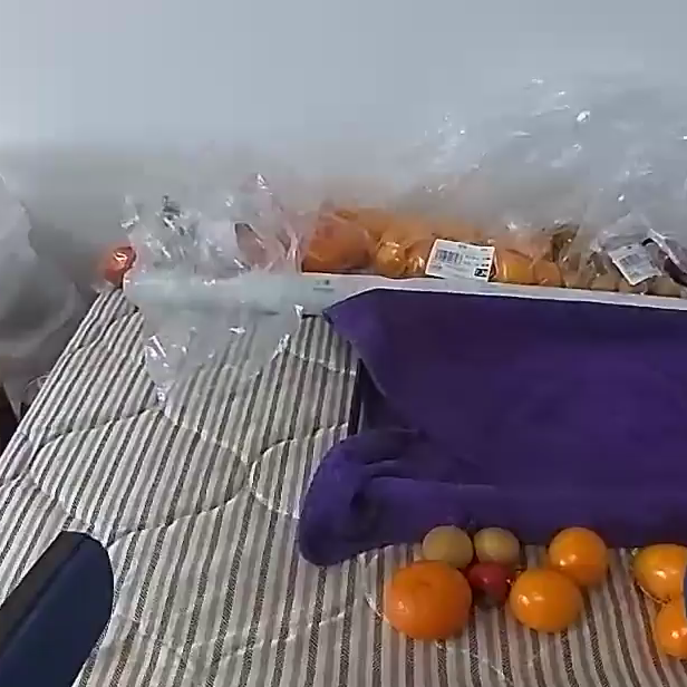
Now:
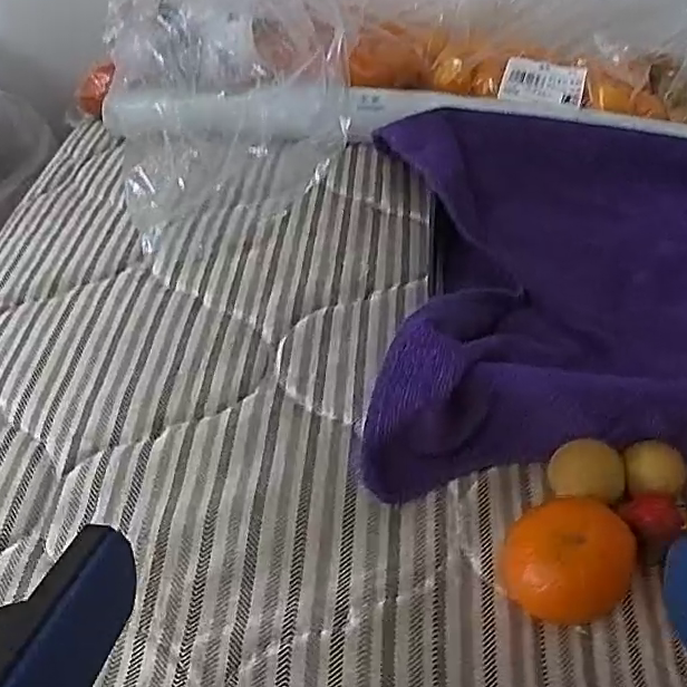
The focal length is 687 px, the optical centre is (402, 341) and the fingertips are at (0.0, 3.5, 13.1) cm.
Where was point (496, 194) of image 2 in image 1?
[408, 357]
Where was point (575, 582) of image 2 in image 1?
[422, 612]
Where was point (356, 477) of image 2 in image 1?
[297, 550]
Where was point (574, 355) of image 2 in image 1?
[451, 472]
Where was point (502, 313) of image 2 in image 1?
[404, 445]
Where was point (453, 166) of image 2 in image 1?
[377, 337]
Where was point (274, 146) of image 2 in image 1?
[252, 322]
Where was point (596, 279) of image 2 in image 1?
[478, 417]
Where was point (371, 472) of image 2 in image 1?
[305, 546]
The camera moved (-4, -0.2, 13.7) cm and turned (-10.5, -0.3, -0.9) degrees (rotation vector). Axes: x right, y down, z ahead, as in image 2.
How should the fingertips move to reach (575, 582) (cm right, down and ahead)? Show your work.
Same point in image 1: (422, 612)
Lens distortion: large, but it mostly cancels out here
Without the rotation = (422, 612) rotated by (10.5, 0.3, 0.9) degrees = (421, 475)
Disparity in x = 421 - 575 = -154 px
Pixels from centre = 421 - 402 = 19 px
Depth = (focal length * move right - pixels from centre * move ahead) / disparity = (687 * (-4) - 19 * 13.7) / (-154) = (-2748 - 260.3) / (-154) = -3008.3 / (-154) = 19.5 cm
Right of the camera ~ 5.3 cm
Down from the camera ~ 7.3 cm
Offset = (right, down, depth) - fingertips = (5.3, 7.3, 19.5) - (0.0, 3.5, 13.1) = (5.3, 3.8, 6.4) cm
If I closed now, would that point be between the fingertips? no
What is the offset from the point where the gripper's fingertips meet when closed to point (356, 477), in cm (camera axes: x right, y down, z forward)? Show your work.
Same point in image 1: (297, 550)
Lens distortion: too large to triangulate
Estimated depth ~ 24.3 cm
Right of the camera = (x - centre x) * depth / focal length = (356 - 402) * 24.3 / 687 = -1.6 cm
Down from the camera = (y - centre y) * depth / focal length = (477 - 341) * 24.3 / 687 = 4.8 cm
Offset = (right, down, depth) - fingertips = (-1.6, 4.8, 24.3) - (0.0, 3.5, 13.1) = (-1.6, 1.3, 11.2) cm
If I closed now, would that point be between the fingertips? no
